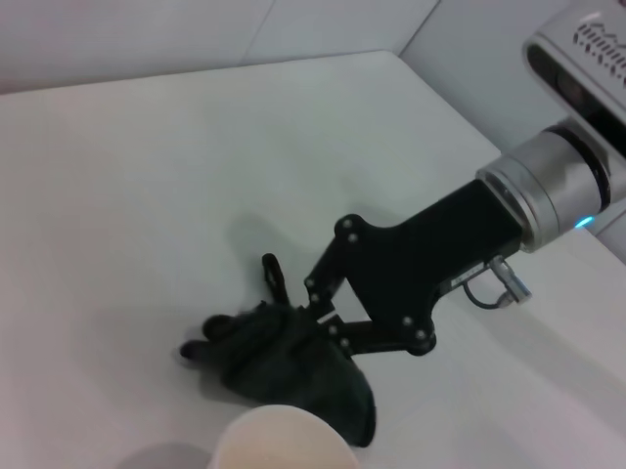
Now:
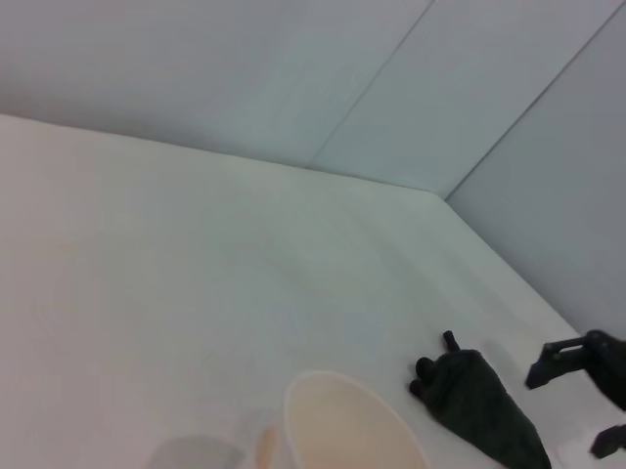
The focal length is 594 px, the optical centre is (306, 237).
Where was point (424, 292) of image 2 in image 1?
[376, 190]
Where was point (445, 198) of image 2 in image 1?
[399, 53]
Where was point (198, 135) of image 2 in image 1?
[106, 65]
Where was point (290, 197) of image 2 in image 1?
[223, 114]
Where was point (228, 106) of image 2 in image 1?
[133, 28]
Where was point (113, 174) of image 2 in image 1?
[15, 152]
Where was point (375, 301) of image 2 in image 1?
[324, 220]
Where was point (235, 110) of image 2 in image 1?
[143, 30]
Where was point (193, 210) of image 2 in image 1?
[114, 170]
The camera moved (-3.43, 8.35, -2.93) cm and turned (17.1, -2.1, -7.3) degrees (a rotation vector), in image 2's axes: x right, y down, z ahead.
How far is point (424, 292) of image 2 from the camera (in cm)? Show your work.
Same point in image 1: (376, 190)
Lens distortion: small
Corrected for the turn = (376, 190) rotated by (-17.1, 2.1, 7.3) degrees = (394, 380)
Disparity in y = 380 - 292 = 88 px
Pixels from centre = 380 - 237 = 143 px
Depth = (focal length · move down - pixels from centre · move ahead) / disparity = (594 · 8.35 - 143 · (-2.93)) / 88 = (4959.9 - (-418.99)) / 88 = 5378.89 / 88 = 61.1 cm
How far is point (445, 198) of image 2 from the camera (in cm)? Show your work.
Same point in image 1: (399, 53)
Lens distortion: small
Corrected for the turn = (399, 53) rotated by (-17.1, 2.1, 7.3) degrees = (428, 249)
Disparity in y = 249 - 198 = 51 px
Pixels from centre = 249 - 237 = 12 px
Depth = (focal length · move down - pixels from centre · move ahead) / disparity = (594 · 8.35 - 12 · (-2.93)) / 51 = (4959.9 - (-35.16)) / 51 = 4995.06 / 51 = 97.9 cm
